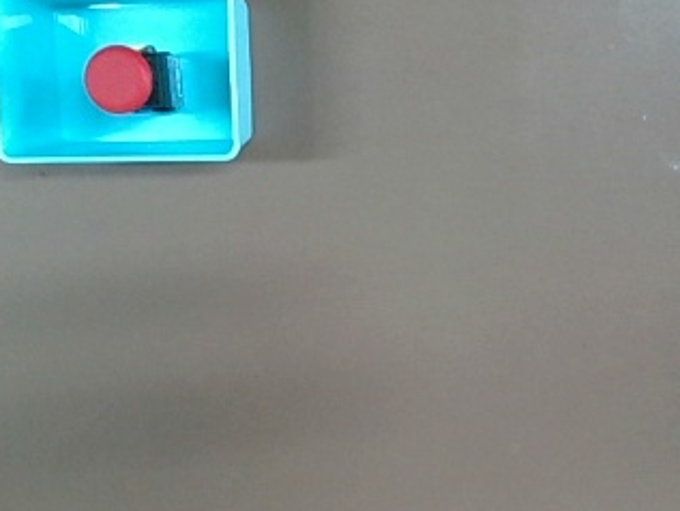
Prompt: Jaw opening for the red cap seen at 116,71? Measure in metres.
Response: about 0.039 m

Prompt: distance from camera to the red cap seen at 116,71? Measure in metres.
Response: about 0.470 m

